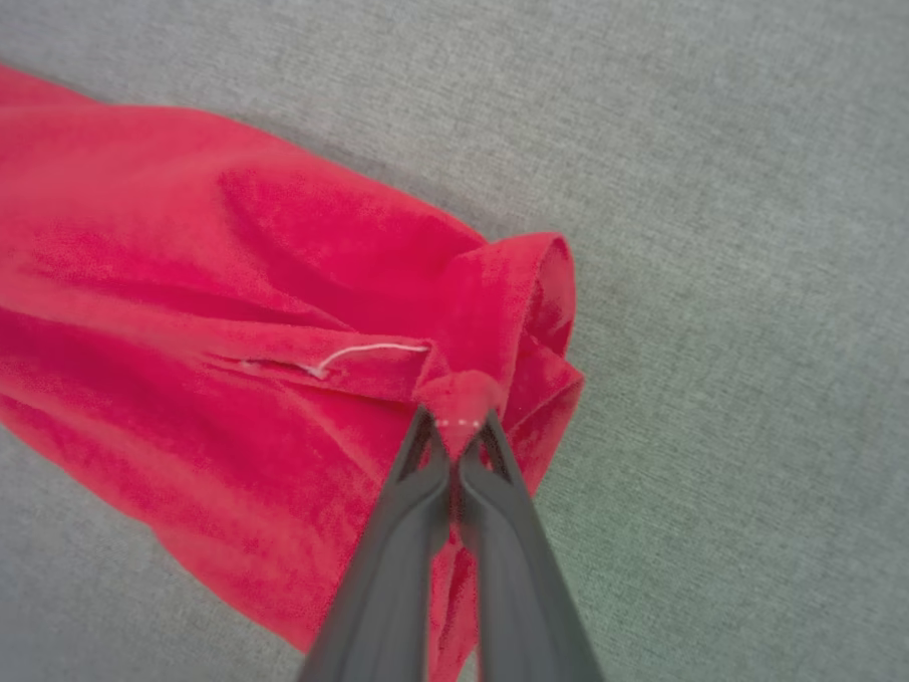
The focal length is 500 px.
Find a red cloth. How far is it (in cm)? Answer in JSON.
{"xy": [116, 261], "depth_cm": 14.5}
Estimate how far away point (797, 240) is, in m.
0.146
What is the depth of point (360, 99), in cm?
16.6
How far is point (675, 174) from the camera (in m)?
0.152
